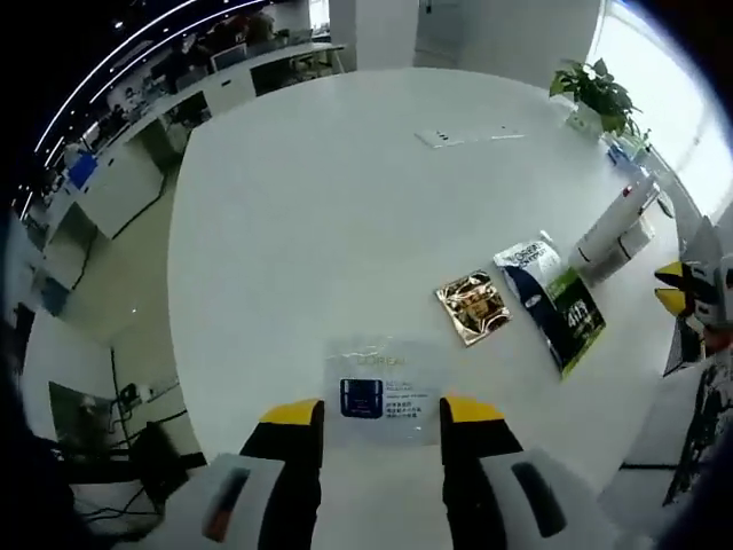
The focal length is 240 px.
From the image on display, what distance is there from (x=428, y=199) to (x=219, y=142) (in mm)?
487

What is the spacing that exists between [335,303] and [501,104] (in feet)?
2.44

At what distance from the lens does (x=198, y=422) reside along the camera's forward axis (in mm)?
166

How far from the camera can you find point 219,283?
0.23m

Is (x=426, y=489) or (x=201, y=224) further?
(x=201, y=224)

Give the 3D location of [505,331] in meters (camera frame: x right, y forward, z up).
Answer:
(0.126, 0.212, -0.042)

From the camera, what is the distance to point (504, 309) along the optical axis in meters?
0.22

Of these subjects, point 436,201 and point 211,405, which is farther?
point 436,201

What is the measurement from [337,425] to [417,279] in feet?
0.51

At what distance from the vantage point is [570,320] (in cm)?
20.9

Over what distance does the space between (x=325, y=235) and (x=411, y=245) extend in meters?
0.10

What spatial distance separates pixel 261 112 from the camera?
440mm

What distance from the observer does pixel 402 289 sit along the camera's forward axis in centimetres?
23.1

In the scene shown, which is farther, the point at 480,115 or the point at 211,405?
the point at 480,115

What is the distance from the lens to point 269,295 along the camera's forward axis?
0.23 metres

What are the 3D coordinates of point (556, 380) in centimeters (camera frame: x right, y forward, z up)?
(18.6, 18.7, -9.5)

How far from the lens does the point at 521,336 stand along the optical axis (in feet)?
0.69

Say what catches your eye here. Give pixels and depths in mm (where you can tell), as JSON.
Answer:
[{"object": "round white table", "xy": [322, 207], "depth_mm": 277}, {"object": "clear sachet", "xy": [379, 390]}]
